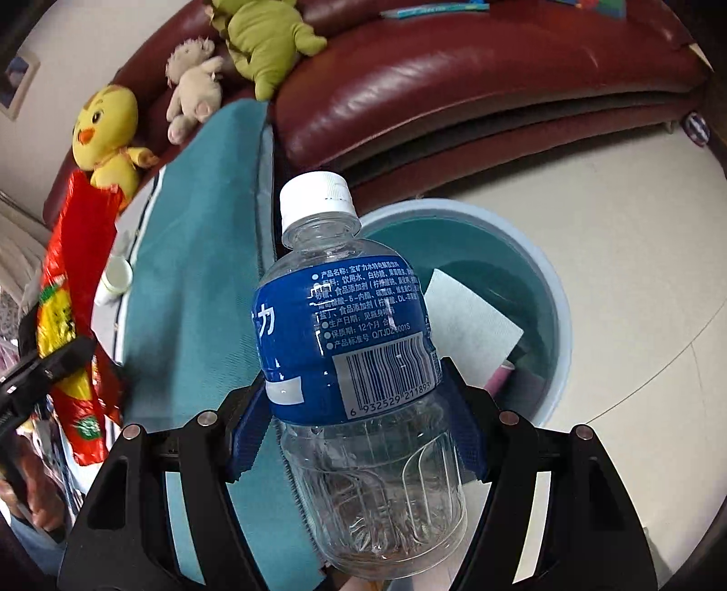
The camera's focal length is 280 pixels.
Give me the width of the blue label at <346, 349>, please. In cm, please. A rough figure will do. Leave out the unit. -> 6
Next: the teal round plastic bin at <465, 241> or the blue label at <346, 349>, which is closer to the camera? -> blue label
